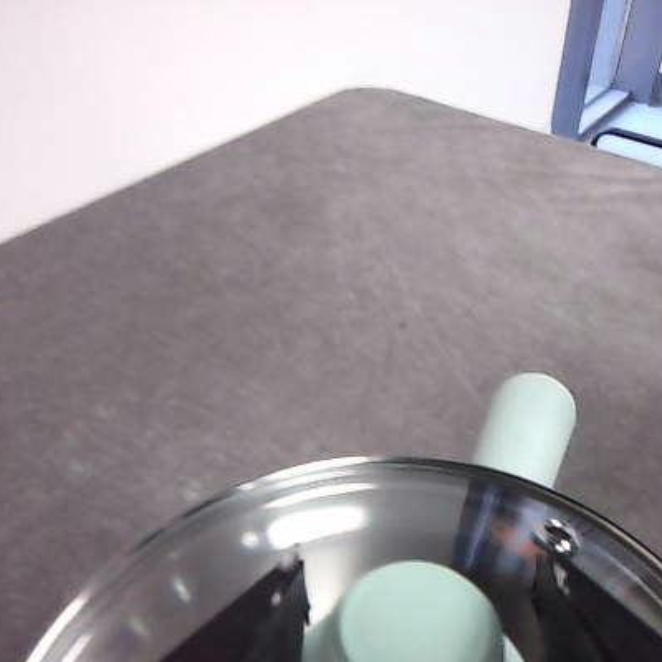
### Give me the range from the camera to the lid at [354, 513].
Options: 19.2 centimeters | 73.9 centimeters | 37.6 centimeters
19.2 centimeters

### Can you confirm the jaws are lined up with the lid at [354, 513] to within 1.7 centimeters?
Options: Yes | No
No

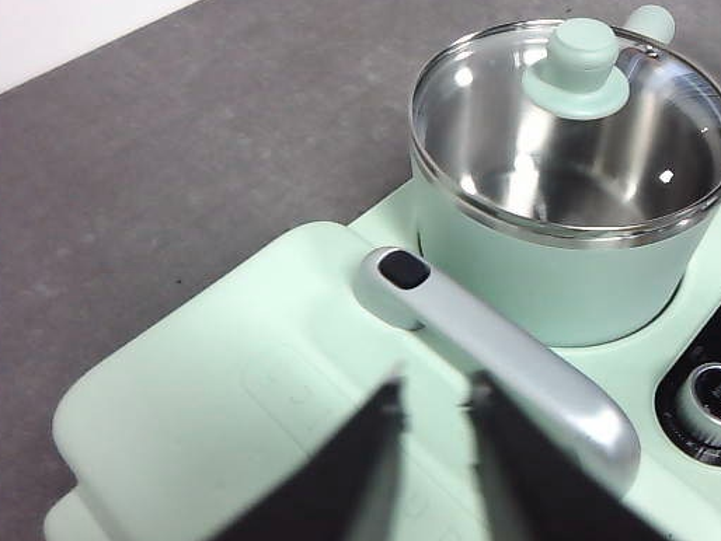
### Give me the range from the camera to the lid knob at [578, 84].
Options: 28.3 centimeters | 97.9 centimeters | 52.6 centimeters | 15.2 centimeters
28.3 centimeters

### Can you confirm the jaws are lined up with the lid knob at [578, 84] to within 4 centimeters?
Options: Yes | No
No

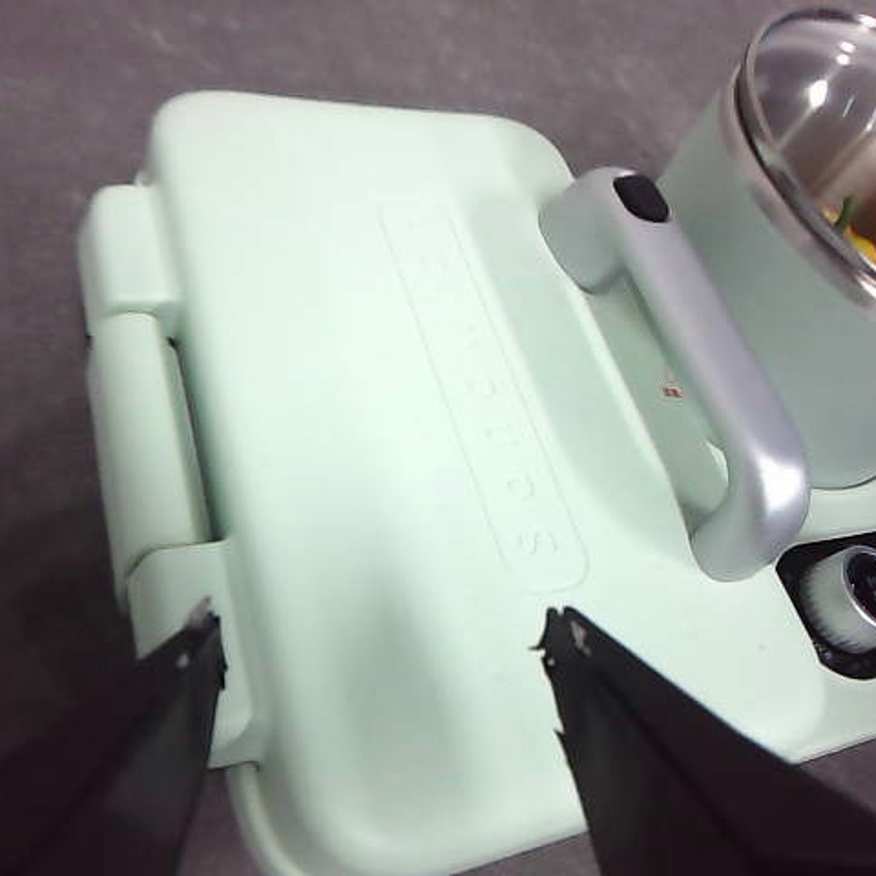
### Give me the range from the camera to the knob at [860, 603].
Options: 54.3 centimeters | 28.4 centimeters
28.4 centimeters

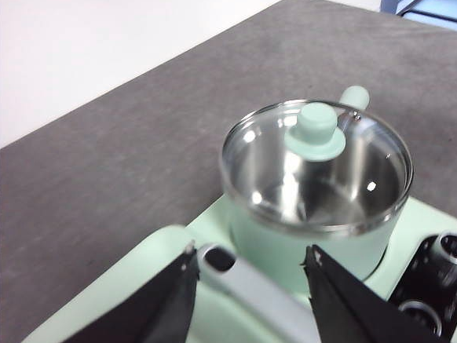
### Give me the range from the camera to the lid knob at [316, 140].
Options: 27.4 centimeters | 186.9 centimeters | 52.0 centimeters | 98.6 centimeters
27.4 centimeters

